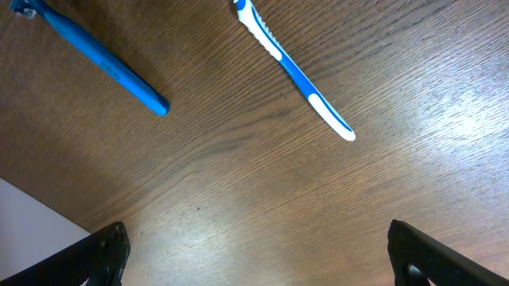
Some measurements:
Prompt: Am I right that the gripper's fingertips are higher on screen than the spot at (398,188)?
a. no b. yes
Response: a

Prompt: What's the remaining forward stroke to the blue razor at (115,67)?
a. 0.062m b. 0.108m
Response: b

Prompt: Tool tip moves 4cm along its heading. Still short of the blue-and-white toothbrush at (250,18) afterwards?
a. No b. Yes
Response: b

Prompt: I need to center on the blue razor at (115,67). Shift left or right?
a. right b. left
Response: b

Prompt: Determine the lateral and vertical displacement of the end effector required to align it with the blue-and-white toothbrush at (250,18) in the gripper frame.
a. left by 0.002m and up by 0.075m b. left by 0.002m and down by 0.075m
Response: a

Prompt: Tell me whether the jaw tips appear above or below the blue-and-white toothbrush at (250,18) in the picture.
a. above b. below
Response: b

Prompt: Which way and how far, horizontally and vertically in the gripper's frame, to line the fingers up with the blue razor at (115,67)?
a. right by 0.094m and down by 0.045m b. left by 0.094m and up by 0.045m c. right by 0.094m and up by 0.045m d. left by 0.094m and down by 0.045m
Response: b

